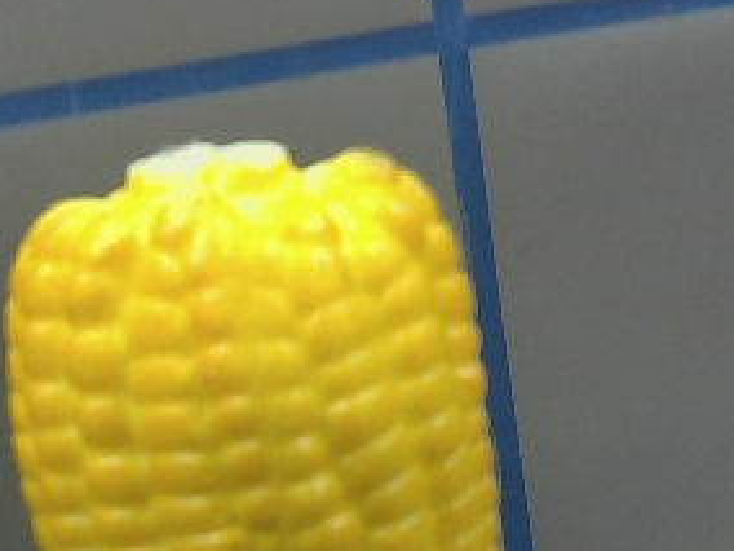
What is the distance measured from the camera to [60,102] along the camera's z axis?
33.7 cm

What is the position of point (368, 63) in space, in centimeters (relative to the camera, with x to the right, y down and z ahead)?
(0.0, -6.3, 36.6)

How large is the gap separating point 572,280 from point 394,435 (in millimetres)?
287

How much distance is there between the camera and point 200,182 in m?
0.116

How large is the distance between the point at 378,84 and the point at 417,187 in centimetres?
24.8

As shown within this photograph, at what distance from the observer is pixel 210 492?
4.25 inches

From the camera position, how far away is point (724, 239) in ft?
1.342

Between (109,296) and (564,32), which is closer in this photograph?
(109,296)

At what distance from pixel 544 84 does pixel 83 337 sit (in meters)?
0.295

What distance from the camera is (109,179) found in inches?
13.51

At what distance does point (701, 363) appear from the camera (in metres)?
0.410

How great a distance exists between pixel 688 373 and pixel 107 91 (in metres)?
0.209

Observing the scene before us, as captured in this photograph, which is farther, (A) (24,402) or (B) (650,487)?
(B) (650,487)

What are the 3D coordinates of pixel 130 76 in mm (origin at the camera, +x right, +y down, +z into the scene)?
(-68, -58, 343)

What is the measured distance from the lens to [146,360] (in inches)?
4.21

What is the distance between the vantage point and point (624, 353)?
1.314 feet

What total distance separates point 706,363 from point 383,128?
0.443 feet

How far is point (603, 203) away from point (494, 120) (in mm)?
45

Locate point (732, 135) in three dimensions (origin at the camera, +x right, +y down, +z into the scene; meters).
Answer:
(0.116, -0.044, 0.407)

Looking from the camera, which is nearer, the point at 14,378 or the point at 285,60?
the point at 14,378

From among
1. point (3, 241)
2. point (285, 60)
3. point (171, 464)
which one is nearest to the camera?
point (171, 464)

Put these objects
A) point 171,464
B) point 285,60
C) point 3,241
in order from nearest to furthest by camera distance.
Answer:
1. point 171,464
2. point 3,241
3. point 285,60

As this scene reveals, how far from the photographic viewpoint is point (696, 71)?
40.1 centimetres
